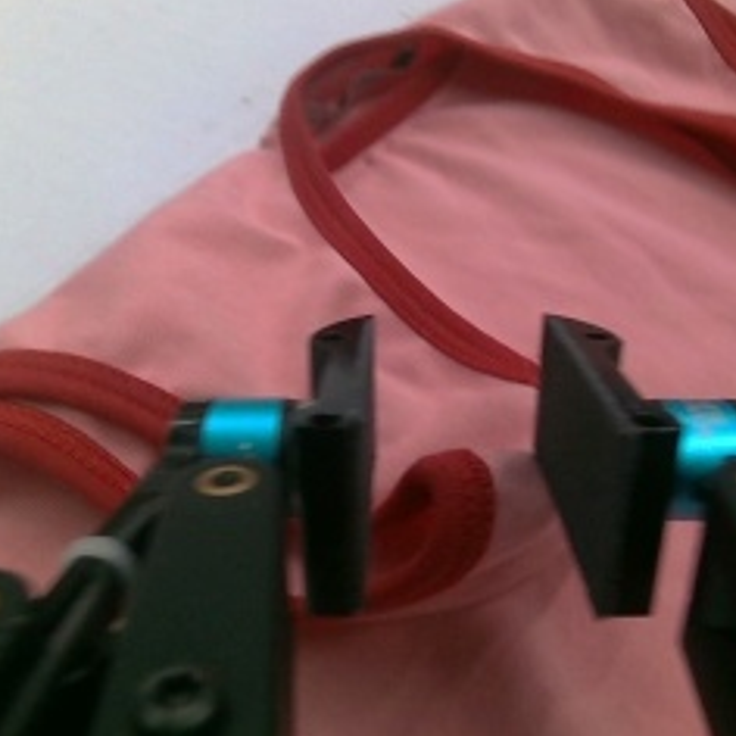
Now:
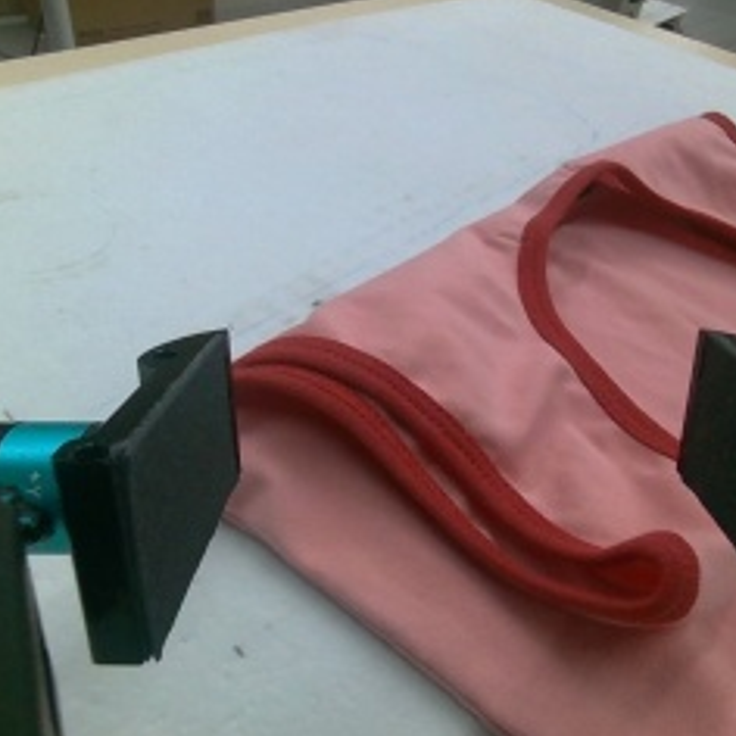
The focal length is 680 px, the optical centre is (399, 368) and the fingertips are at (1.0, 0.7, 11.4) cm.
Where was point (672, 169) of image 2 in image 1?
[559, 7]
